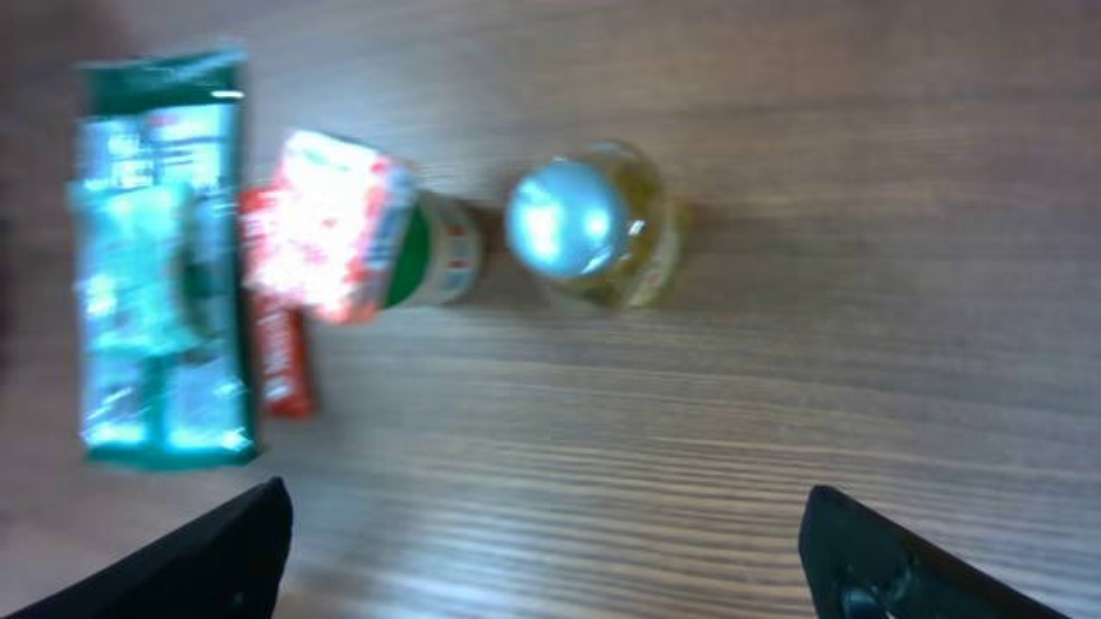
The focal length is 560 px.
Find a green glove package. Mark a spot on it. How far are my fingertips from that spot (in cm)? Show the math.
Where the fingertips would meet: at (543, 513), depth ≈ 9.5 cm
Green glove package: at (169, 418), depth ≈ 39.4 cm
Forward = object depth − fingertip depth = 39.4 − 9.5 = 29.9 cm
Right of the fingertips ≈ -26.7 cm
Down from the fingertips ≈ 4.4 cm
Distance = √(forward² + right² + down²) = √(29.9² + (-26.7)² + 4.4²) = 40.3 cm
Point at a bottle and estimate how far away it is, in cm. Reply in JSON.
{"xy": [594, 226], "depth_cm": 14.7}
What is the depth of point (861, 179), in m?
0.27
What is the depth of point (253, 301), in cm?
38.2
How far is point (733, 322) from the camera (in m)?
0.29
